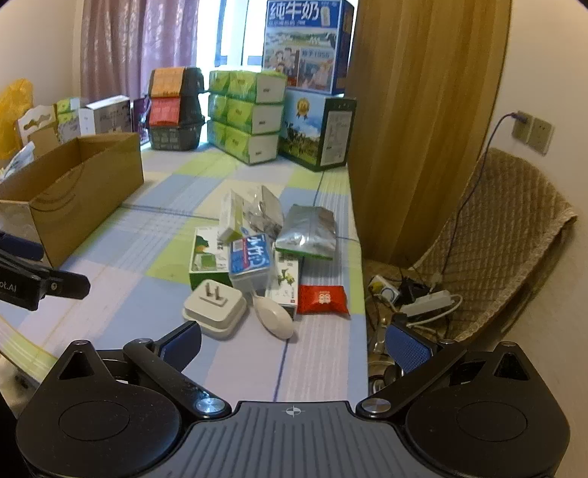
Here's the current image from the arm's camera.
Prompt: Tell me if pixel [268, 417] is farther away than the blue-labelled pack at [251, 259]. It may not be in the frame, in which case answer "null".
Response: no

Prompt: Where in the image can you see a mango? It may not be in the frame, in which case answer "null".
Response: null

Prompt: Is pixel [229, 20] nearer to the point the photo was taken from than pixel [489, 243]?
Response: no

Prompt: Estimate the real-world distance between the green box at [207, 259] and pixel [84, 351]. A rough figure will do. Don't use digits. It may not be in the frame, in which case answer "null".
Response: three hundred eight millimetres

